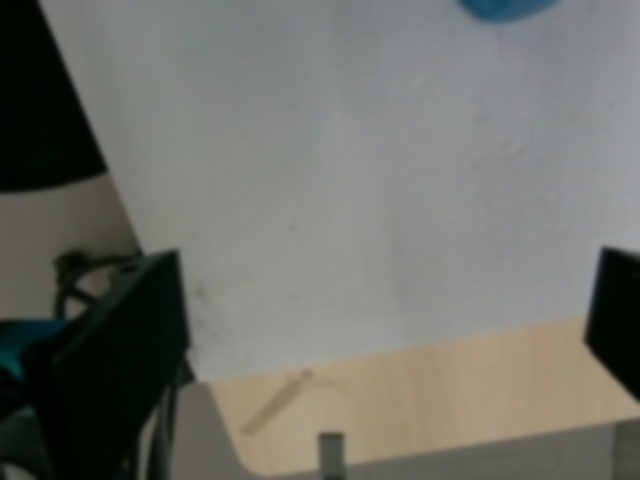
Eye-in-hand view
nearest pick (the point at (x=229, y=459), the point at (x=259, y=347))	the point at (x=259, y=347)
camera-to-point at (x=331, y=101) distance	247mm
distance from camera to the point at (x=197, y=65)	245mm
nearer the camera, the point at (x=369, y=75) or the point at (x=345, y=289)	the point at (x=369, y=75)
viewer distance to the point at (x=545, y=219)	263mm
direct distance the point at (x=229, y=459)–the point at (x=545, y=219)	1163mm
